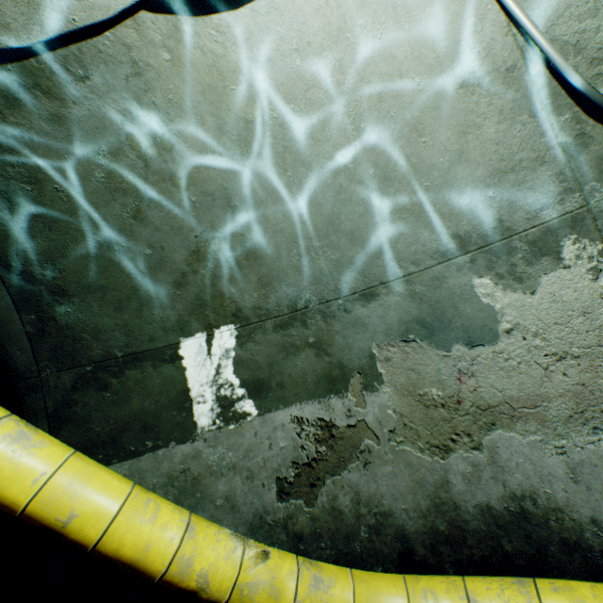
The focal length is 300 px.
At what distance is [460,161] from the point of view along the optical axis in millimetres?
2242

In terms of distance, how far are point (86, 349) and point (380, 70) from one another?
343 cm

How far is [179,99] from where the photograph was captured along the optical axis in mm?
2119

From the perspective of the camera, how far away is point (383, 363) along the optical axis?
9.37 feet

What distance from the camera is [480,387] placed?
8.21 feet

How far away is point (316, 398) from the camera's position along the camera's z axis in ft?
9.87

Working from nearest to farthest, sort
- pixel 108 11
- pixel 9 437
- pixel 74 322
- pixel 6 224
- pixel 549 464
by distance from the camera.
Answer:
pixel 108 11 → pixel 9 437 → pixel 549 464 → pixel 6 224 → pixel 74 322

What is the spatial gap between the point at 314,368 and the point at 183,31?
108 inches

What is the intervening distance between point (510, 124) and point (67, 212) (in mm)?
3400

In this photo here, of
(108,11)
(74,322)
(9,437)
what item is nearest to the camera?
(108,11)

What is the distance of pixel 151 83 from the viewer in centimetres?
201

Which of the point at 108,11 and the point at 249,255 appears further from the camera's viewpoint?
the point at 249,255

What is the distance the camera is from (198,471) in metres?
2.95

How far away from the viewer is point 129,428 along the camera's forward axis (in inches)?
116

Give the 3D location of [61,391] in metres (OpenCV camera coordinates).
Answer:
(-2.30, 0.86, 2.89)

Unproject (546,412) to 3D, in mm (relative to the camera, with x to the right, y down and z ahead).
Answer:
(1835, 828, 2254)

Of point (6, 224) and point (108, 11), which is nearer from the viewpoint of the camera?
point (108, 11)

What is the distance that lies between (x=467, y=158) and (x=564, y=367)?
168 cm

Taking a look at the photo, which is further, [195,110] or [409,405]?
[409,405]

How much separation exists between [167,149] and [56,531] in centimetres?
273

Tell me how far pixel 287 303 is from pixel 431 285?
4.47ft

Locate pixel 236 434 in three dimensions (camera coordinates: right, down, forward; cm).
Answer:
(-65, 134, 303)

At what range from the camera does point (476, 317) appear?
250cm
